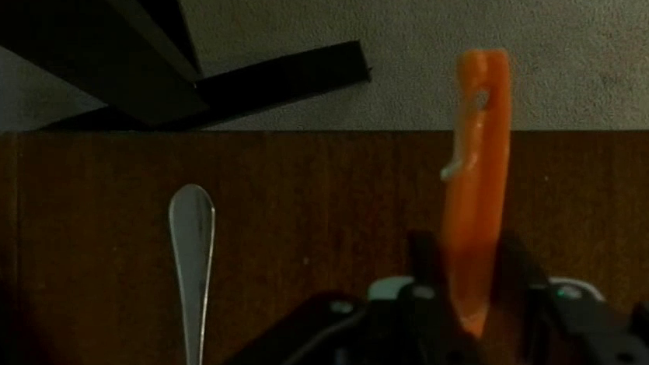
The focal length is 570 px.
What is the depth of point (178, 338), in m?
0.30
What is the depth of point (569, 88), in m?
1.11
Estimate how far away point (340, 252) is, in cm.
30.8
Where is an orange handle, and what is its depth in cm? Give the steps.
Pixel: (475, 173)
Edge pixels: (447, 188), (504, 195)
Span in the image = sqrt((504 - 447)**2 + (195 - 188)**2) = 57 px
Real span ~ 1.6 cm
Distance = focal length * real span / span in the image = 570 * 1.6 / 57 = 16.0 cm
